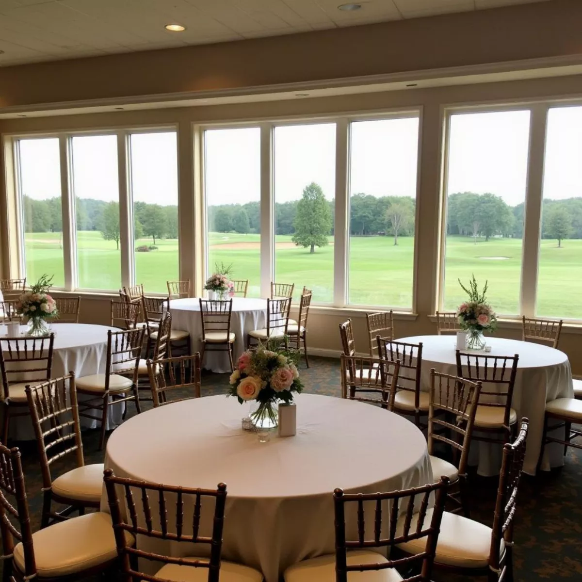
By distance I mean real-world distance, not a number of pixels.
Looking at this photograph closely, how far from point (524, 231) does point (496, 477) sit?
11.9 feet

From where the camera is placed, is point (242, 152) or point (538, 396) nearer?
point (538, 396)

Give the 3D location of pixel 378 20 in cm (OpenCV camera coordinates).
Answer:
(101, -312, 629)

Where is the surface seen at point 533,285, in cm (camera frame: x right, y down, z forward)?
(298, -7, 671)

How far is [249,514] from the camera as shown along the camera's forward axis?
209 cm

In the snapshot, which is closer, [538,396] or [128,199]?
[538,396]

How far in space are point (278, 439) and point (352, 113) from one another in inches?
223

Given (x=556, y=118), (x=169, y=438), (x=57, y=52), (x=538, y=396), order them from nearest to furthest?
(x=169, y=438) < (x=538, y=396) < (x=556, y=118) < (x=57, y=52)

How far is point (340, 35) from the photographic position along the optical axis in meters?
6.59

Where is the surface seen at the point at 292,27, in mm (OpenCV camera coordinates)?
(15, -3161, 6551)

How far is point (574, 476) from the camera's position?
4129 mm

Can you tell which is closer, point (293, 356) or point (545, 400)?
point (293, 356)

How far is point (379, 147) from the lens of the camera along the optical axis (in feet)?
24.4

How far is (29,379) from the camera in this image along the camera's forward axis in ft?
14.8

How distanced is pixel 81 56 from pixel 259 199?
3313mm

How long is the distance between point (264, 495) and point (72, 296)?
829 centimetres

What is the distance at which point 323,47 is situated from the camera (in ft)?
21.9

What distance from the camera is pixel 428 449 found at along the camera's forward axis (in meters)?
2.93

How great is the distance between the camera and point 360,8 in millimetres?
5902

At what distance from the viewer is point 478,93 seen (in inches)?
258

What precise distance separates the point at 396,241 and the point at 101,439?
4.64m

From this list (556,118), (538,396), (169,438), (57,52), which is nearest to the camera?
(169,438)

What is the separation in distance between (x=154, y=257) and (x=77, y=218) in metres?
1.75
